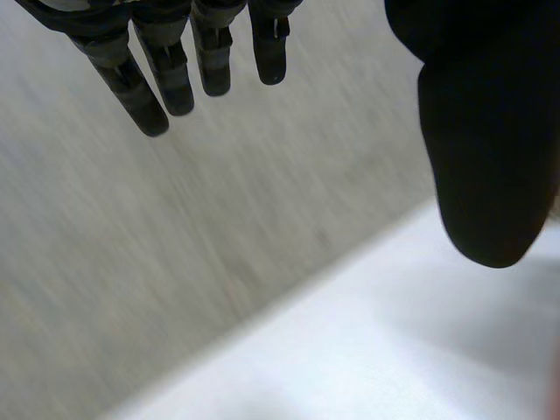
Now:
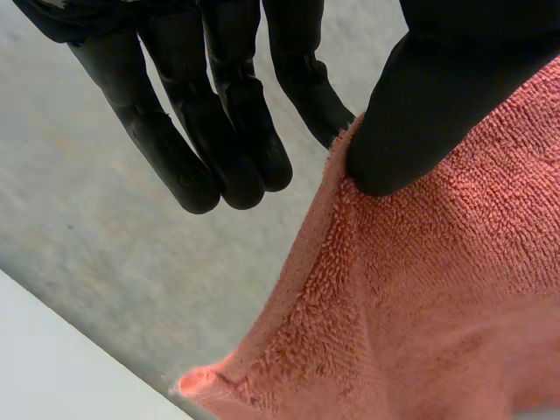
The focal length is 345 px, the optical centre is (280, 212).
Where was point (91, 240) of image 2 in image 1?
out of view
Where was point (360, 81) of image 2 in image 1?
[251, 144]
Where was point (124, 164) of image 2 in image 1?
out of view
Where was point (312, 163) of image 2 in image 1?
[164, 215]
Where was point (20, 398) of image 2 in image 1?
out of view
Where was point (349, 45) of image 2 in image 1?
[251, 102]
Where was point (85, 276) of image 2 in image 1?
out of view
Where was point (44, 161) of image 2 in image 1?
out of view
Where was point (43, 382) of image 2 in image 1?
out of view
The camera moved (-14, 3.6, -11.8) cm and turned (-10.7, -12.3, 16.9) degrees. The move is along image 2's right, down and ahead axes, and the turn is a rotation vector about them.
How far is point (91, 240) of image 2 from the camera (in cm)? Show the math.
Same point in image 1: out of view, so can't triangulate
Depth ~ 60.0 cm
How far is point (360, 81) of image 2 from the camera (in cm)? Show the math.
Same point in image 1: (251, 144)
Lens distortion: small
Corrected for the turn = (251, 144) rotated by (10.7, 12.3, -16.9) degrees = (295, 76)
Disparity in x = 295 - 360 = -65 px
Pixels from centre = 295 - 280 = 15 px
Depth = (focal length * move right - pixels from centre * move ahead) / disparity = (345 * (-14) - 15 * (-11.8)) / (-65) = (-4830 - (-177)) / (-65) = -4653 / (-65) = 71.6 cm
